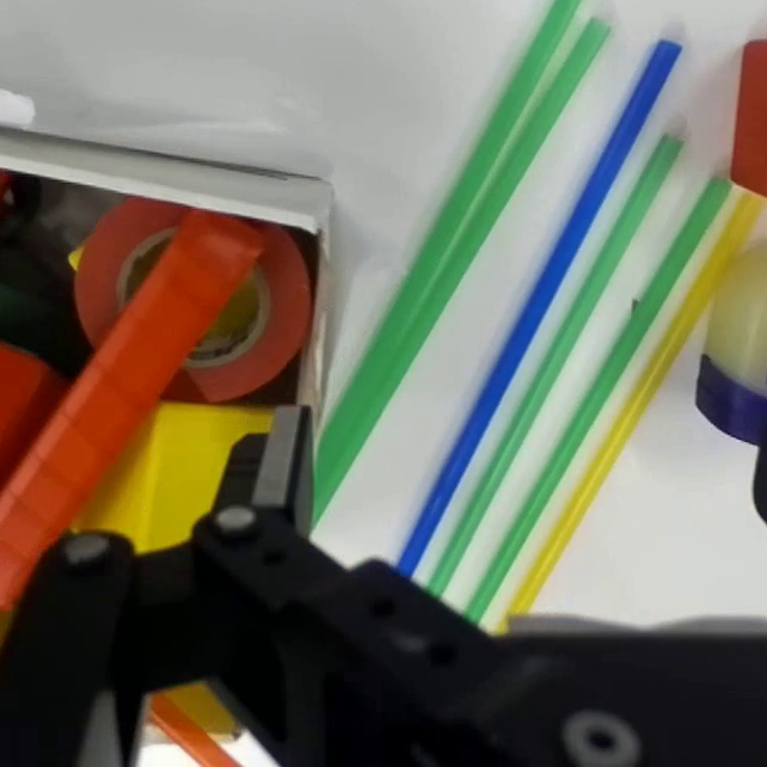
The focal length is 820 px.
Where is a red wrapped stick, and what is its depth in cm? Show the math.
Position in the image: (108, 409)
Edge pixels: (22, 459), (86, 503)
Size in the image = √((86 - 22)² + (503 - 459)²) = 78 px
True size ≈ 2.1 cm
Distance from the camera = focal length × true size / size in the image = 820 × 2.1 / 78 = 22.1 cm
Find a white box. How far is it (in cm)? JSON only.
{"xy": [179, 180], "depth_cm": 19.9}
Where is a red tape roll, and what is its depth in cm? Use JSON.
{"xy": [281, 318], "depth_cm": 23.5}
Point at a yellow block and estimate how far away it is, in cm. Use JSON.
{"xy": [191, 458], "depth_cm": 24.0}
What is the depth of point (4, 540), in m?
0.227
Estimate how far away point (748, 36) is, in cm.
27.9
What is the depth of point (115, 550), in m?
0.109
